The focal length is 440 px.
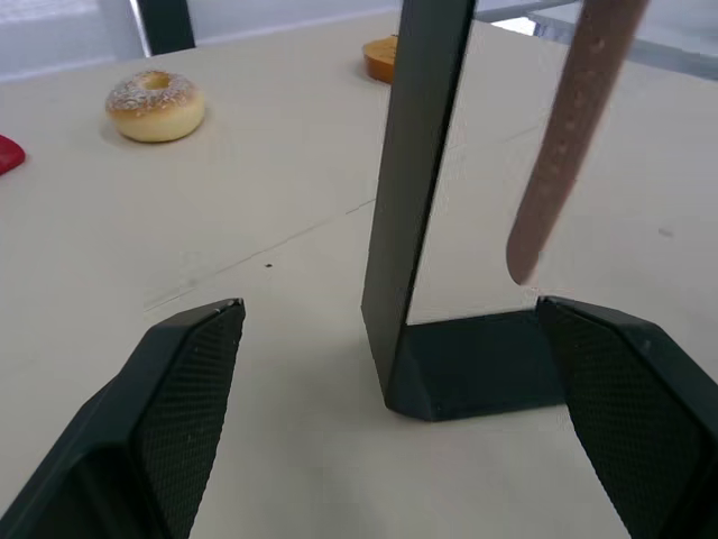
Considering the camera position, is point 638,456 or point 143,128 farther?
point 143,128

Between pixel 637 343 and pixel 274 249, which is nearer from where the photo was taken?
pixel 637 343

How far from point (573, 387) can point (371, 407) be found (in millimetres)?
118

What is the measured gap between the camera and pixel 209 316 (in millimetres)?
83

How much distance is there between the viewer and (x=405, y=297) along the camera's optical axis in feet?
0.398

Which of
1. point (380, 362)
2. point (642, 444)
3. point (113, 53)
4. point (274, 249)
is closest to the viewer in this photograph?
point (642, 444)

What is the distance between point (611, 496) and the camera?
0.075 metres

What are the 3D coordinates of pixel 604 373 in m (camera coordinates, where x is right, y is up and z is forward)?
(0.043, -0.018, 0.076)

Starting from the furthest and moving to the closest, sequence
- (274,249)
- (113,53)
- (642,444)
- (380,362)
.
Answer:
1. (113,53)
2. (274,249)
3. (380,362)
4. (642,444)

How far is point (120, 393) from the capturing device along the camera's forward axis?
6.0 centimetres

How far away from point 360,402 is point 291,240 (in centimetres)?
12.1

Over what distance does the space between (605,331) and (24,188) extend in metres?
0.385

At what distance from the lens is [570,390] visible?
8.9cm

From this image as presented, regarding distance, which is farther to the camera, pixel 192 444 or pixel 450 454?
pixel 450 454

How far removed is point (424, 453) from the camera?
17.9 cm

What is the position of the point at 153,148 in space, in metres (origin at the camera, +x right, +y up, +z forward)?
(-0.170, 0.103, 0.370)

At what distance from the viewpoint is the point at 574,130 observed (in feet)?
0.358

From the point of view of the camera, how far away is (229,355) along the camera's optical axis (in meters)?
0.092

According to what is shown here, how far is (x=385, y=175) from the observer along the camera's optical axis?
0.135 meters

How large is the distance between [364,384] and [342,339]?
26mm

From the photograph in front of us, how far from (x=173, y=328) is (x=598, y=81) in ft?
0.347

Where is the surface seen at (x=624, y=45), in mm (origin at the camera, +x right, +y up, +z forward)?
(60, 50, 96)

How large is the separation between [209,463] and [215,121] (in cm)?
38.8
